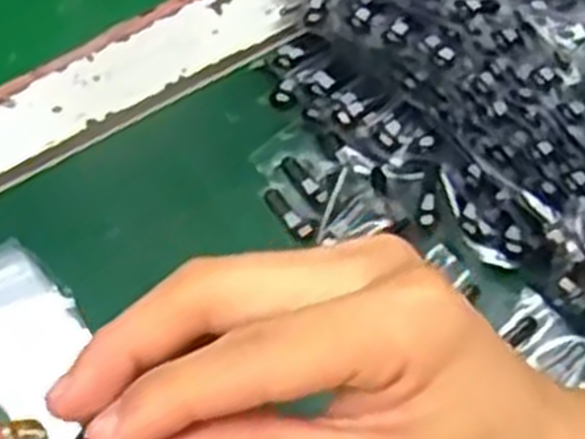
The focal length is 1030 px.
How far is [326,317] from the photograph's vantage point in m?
0.249

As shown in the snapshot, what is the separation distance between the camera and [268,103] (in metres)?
0.437

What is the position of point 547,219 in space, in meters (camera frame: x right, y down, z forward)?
(0.093, 0.000, 0.395)

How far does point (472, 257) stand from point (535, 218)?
2.7 centimetres

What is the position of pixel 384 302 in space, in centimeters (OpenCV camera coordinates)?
(2.1, 2.0, 24.9)

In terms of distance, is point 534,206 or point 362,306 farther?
point 534,206

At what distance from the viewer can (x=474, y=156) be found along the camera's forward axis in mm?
407

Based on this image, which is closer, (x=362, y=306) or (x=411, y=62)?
(x=362, y=306)

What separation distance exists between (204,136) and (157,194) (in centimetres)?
3.3

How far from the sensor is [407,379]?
250 mm

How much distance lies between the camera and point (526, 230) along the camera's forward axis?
399 mm

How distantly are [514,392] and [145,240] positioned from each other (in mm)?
182

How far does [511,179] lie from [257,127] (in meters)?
0.103

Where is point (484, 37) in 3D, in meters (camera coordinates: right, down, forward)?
(0.074, -0.071, 0.422)

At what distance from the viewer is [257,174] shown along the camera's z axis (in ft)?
1.377

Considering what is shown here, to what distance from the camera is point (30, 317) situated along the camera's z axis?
1.255ft

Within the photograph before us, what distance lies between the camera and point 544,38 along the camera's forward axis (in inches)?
16.53

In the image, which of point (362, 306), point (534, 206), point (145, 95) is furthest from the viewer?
point (145, 95)

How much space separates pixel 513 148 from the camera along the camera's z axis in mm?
404

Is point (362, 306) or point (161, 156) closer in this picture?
point (362, 306)

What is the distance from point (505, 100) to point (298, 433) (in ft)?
0.635

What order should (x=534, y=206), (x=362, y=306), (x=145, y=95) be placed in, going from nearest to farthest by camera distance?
1. (x=362, y=306)
2. (x=534, y=206)
3. (x=145, y=95)

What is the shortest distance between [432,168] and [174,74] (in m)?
0.117
